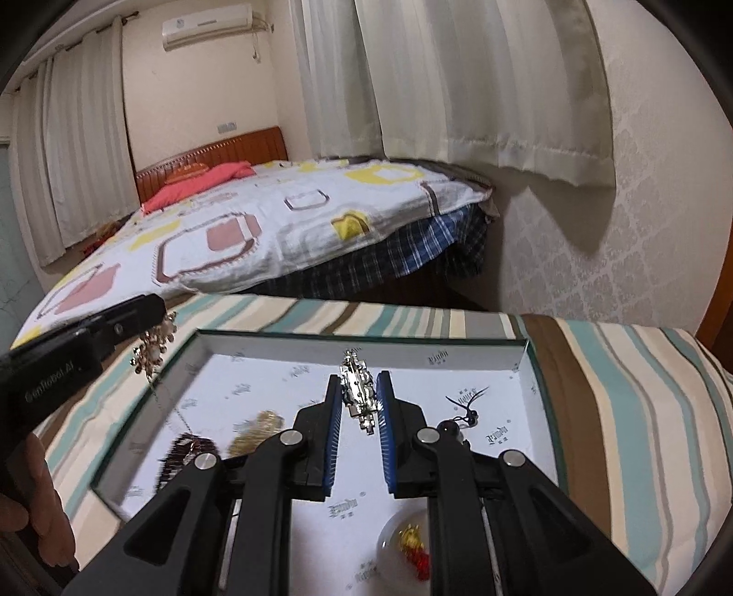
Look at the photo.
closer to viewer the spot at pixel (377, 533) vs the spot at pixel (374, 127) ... The spot at pixel (377, 533)
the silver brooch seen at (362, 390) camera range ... 4.7 in
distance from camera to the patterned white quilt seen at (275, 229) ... 23.1 in
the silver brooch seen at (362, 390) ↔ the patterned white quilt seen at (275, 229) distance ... 21.7 in
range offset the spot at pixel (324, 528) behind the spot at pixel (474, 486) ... 3.3 in
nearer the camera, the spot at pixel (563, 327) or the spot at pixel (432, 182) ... The spot at pixel (563, 327)
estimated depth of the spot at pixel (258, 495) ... 2.0 in
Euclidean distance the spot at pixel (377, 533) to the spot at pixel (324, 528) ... 1.3 in
